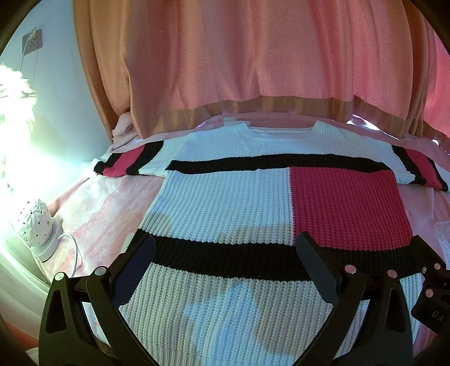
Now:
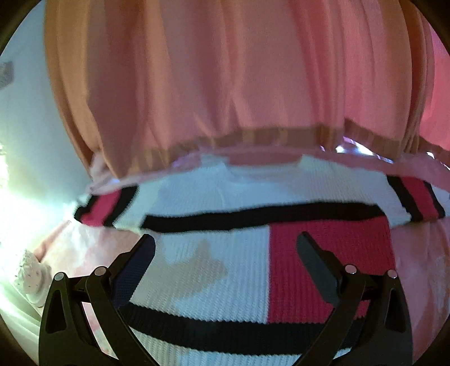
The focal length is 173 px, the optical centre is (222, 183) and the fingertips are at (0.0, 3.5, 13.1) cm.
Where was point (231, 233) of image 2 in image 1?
[254, 172]
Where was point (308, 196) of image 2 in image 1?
[322, 150]
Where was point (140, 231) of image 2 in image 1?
[166, 173]
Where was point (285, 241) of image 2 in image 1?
[304, 179]
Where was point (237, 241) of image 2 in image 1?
[261, 178]
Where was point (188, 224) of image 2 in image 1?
[213, 166]
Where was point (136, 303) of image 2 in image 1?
[157, 234]
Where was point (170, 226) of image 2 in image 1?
[195, 168]
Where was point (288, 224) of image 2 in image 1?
[306, 168]
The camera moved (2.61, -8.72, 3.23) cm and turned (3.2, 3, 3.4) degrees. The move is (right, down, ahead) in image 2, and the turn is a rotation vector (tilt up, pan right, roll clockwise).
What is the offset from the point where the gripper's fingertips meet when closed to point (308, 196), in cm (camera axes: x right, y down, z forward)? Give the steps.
In image 1: (322, 150)
Lens distortion: too large to triangulate
Depth ≈ 30.2 cm
Right of the camera ≈ 16.3 cm
Down from the camera ≈ 2.5 cm
From the fingertips = (right, down, depth) - fingertips = (16.3, 2.5, 30.2) - (0.0, 3.5, 13.1) = (16.3, -1.0, 17.1) cm
Would closing now pinch that exact spot? no
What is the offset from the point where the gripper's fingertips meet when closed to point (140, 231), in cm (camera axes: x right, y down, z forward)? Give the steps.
In image 1: (166, 173)
Lens distortion: too large to triangulate
Depth ≈ 30.4 cm
Right of the camera ≈ -16.2 cm
Down from the camera ≈ 9.5 cm
From the fingertips = (right, down, depth) - fingertips = (-16.2, 9.5, 30.4) - (0.0, 3.5, 13.1) = (-16.2, 6.0, 17.3) cm
Would closing now pinch that exact spot? no
